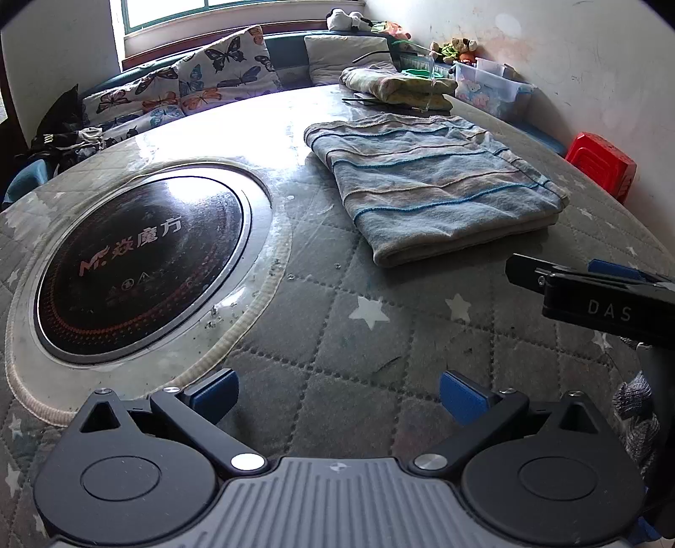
distance from camera to the quilted round table near [338, 337]: 7.1 inches.
foreground pick, pixel [412, 115] vs the folded blue-grey striped garment near [430, 186]: The folded blue-grey striped garment near [430, 186].
more distant of pixel [243, 230] / pixel [409, 302]: Pixel [243, 230].
farthest of pixel [284, 312] and the black round cooktop near [139, 261]: The black round cooktop near [139, 261].
pixel [488, 157] z-depth: 10.9 inches.
deeper of pixel [383, 325] and pixel [362, 34]: Pixel [362, 34].
